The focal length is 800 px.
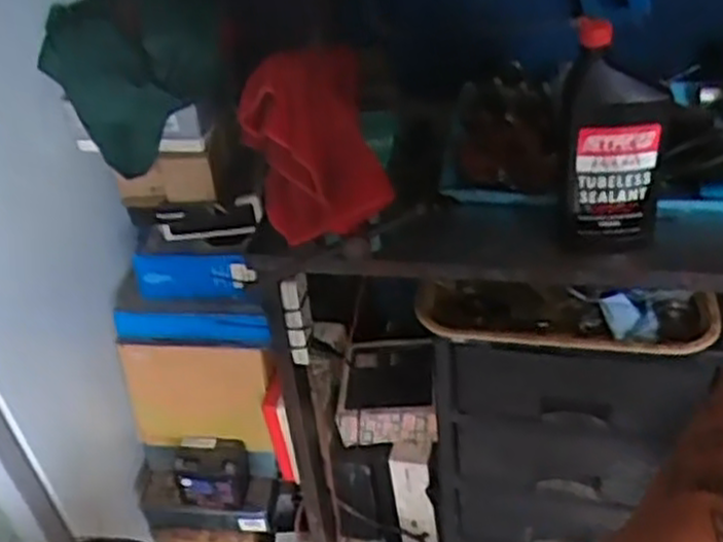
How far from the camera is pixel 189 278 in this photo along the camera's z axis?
1.29m

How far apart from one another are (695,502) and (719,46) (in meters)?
0.96

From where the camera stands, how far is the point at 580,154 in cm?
85.9

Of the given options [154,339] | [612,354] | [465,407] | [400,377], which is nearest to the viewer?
[612,354]

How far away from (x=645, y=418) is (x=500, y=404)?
0.18 metres

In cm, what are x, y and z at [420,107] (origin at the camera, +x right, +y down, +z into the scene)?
(8.2, -23.0, 112.8)

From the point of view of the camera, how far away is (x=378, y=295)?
1424 mm

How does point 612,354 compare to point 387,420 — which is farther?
point 387,420

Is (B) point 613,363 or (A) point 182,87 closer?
(B) point 613,363

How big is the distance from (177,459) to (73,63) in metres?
0.70

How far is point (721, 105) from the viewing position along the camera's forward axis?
3.700 feet

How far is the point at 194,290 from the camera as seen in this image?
130.1 cm

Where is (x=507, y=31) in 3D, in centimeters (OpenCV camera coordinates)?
(21.2, -34.8, 116.9)

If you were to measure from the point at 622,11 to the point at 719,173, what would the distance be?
27.8cm

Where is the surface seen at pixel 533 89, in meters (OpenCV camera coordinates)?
(0.244, -0.258, 1.148)

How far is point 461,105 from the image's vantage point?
1.16 m

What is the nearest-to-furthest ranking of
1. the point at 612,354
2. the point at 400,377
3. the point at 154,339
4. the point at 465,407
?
1. the point at 612,354
2. the point at 465,407
3. the point at 154,339
4. the point at 400,377

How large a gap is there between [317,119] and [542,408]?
524 millimetres

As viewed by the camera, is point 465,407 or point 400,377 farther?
point 400,377

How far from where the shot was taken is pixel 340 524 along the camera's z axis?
4.721 ft

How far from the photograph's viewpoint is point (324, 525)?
4.361 ft

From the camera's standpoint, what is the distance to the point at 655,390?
1.01 m

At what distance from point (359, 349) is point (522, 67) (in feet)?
1.80
